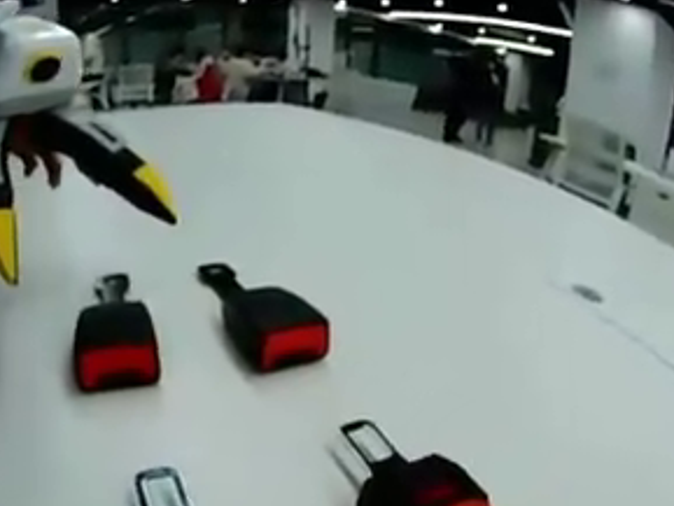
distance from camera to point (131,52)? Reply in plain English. About 18.6 ft.
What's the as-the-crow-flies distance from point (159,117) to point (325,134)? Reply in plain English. Close to 1.7 ft.
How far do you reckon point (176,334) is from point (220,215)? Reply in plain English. Roughly 0.9 ft.
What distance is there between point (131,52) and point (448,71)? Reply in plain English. roughly 12.5 ft
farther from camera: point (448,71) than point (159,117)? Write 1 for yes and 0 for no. 1
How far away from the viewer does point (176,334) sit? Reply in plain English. Maybe 1.1 ft.
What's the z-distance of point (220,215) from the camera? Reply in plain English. Its depth is about 1.9 ft.
